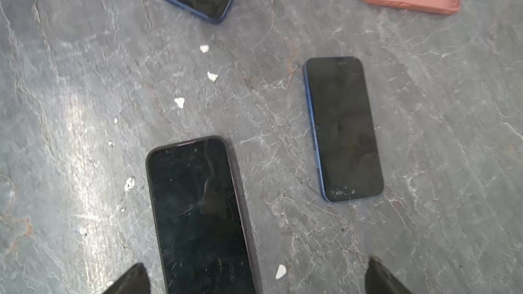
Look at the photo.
Input: In which direction, rightward or leftward from the camera, would a sideways sweep of the smaller blue-edged phone seen at 343,128 bring it into contact with the large black-cased phone seen at 201,234?
A: leftward
B: rightward
Output: A: leftward
Input: If the robot was trying to centre the smaller blue-edged phone seen at 343,128, did its aim overshoot to the right?
A: no
B: yes
Output: A: no
